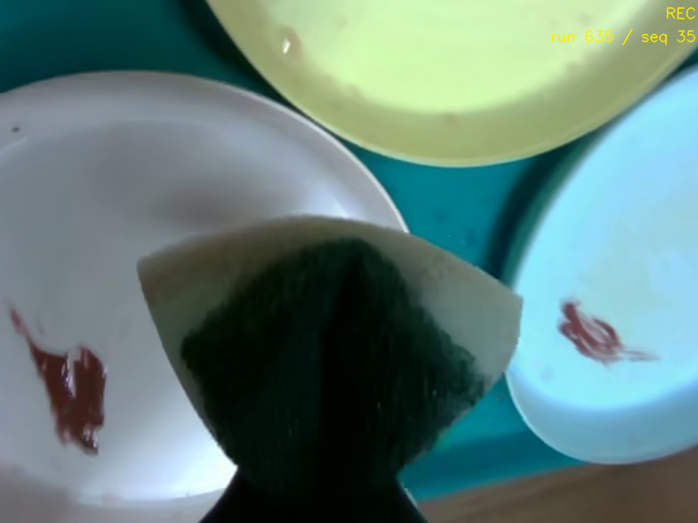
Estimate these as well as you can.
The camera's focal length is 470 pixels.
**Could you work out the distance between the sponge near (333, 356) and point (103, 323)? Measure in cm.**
12.8 cm

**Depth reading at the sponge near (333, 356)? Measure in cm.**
6.6 cm

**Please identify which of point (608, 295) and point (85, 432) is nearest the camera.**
Point (85, 432)

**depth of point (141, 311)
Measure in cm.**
16.4 cm

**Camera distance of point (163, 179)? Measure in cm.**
14.9 cm

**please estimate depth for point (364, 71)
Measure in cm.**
15.3 cm

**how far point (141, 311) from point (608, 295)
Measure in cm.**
20.2 cm

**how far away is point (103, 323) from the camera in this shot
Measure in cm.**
16.1 cm

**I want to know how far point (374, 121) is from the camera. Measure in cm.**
15.5 cm

